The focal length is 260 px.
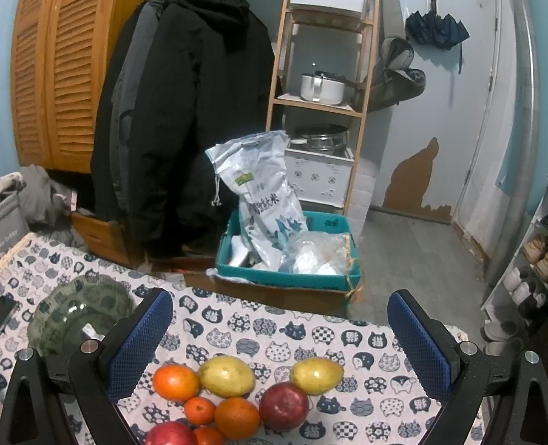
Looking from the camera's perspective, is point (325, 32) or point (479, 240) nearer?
point (325, 32)

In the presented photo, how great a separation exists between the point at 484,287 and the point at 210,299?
56.52 inches

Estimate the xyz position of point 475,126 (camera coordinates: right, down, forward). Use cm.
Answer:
(132.3, -62.8, 126.6)

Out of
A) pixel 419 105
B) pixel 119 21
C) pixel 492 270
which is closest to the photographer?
pixel 119 21

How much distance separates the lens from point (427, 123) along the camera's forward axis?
1.342 m

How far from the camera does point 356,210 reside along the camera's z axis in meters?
1.214

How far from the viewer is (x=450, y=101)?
1234 millimetres

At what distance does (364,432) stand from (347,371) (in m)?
0.118

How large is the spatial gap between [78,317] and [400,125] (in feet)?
5.635

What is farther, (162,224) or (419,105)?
(419,105)

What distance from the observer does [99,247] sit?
954 millimetres

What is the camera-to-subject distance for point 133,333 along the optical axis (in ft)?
0.247

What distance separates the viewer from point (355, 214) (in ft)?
4.024

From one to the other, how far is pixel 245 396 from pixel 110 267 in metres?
0.397

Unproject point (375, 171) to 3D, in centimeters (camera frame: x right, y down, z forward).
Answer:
(45.4, -23.0, 110.5)

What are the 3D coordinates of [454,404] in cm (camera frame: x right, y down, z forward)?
(4.7, 4.8, 4.4)

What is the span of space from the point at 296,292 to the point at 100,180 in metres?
0.668

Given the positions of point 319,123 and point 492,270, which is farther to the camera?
point 492,270

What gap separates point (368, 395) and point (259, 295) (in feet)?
1.199

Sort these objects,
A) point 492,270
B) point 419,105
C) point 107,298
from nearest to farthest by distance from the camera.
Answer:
point 107,298
point 492,270
point 419,105

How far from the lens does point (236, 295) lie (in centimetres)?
64.4

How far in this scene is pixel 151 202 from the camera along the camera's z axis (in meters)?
0.665

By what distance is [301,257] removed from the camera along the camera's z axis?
64.5cm
